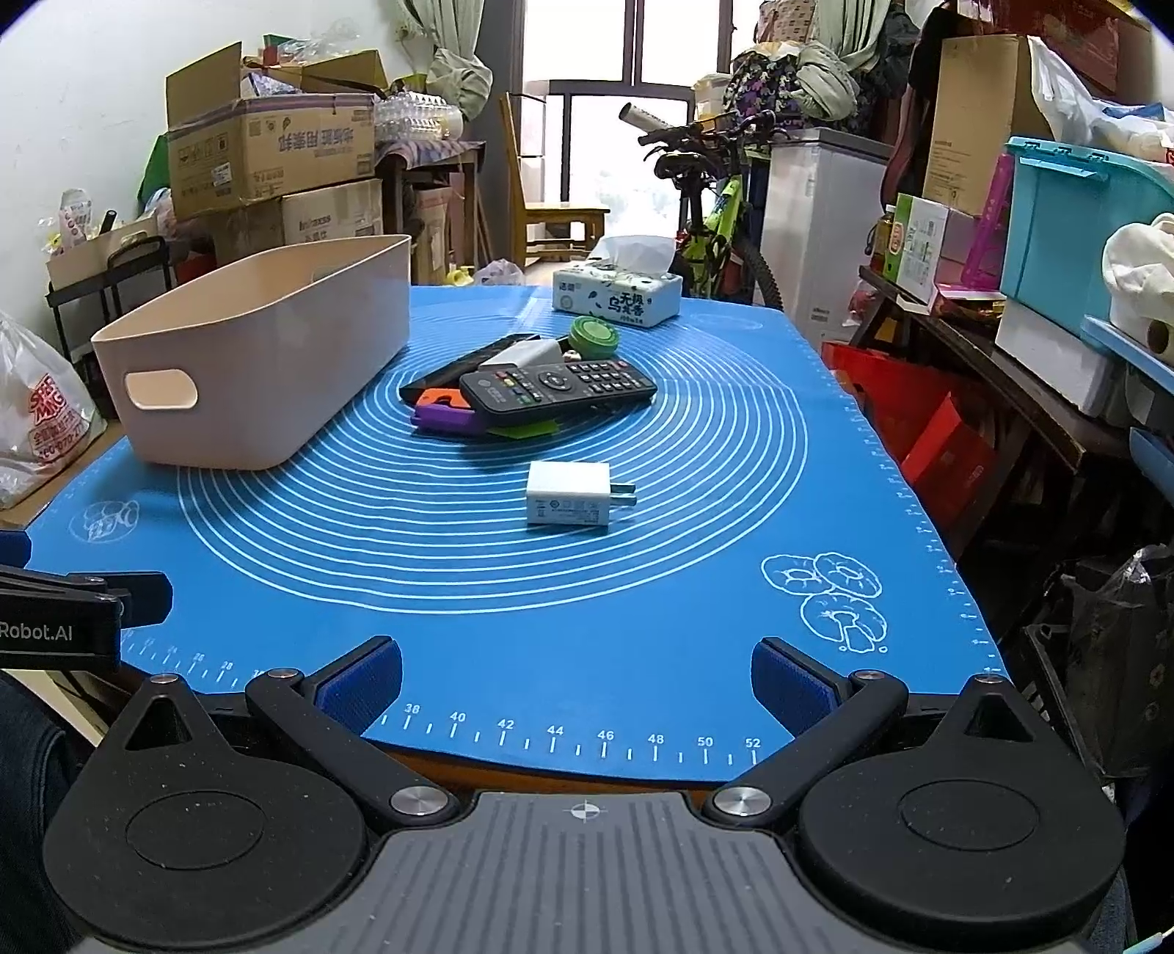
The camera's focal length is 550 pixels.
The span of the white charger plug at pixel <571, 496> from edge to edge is 3.6 centimeters.
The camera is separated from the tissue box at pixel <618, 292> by 58.5 centimeters.
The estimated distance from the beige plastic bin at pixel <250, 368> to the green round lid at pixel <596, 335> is 31.7 centimeters.
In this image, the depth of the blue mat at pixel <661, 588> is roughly 26.9 centimeters.
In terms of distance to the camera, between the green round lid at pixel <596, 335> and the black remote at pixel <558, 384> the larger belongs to the green round lid.
